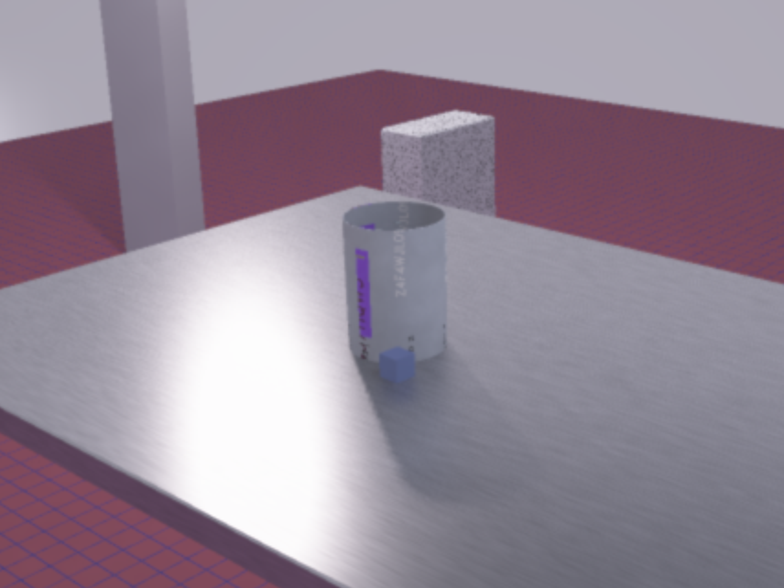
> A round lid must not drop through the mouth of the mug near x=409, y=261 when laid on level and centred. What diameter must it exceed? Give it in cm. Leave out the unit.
9.1
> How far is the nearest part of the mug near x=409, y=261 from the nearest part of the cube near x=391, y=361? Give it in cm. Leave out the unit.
1.3
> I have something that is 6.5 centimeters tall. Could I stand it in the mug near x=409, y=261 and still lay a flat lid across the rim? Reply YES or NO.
YES.
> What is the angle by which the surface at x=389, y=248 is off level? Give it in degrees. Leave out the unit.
90
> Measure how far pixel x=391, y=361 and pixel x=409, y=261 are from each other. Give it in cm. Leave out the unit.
8.9
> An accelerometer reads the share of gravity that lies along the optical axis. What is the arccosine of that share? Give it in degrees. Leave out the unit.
70
